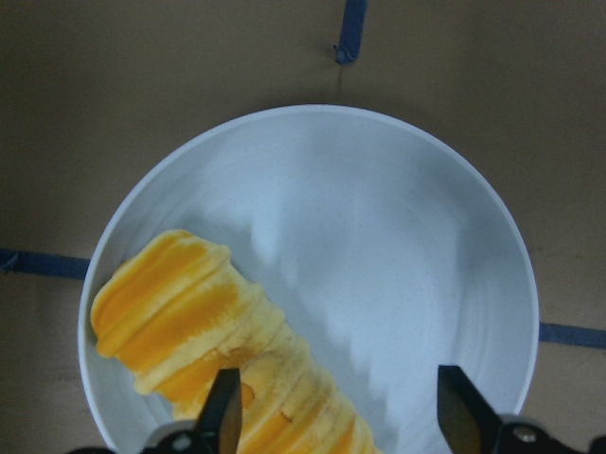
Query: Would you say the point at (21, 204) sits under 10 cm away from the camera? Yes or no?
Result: no
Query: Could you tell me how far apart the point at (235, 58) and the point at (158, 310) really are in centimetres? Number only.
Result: 11.8
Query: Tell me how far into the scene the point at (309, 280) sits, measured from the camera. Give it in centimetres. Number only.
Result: 21.1
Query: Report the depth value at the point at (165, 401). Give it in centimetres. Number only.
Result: 20.3
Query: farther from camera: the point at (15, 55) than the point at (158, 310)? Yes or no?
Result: yes
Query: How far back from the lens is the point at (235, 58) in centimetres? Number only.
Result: 20.3
